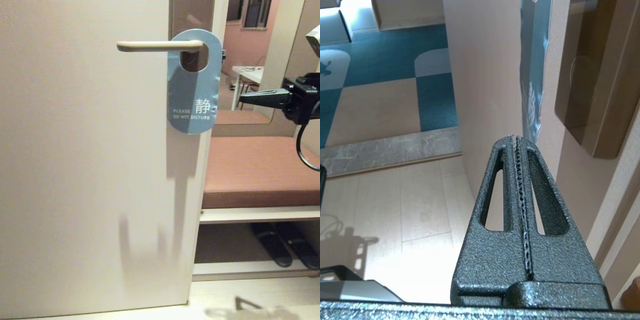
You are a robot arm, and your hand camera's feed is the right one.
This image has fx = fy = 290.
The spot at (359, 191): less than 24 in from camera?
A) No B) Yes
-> A
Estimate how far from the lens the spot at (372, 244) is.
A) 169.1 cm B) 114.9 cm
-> B
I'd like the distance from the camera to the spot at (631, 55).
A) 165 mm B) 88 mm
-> A
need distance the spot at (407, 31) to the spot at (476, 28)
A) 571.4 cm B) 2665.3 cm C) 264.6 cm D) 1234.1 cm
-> C
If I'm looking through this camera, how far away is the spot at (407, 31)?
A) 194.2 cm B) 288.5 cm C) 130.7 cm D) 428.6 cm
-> B
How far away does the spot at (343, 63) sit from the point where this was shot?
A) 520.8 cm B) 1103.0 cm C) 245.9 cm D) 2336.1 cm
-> C
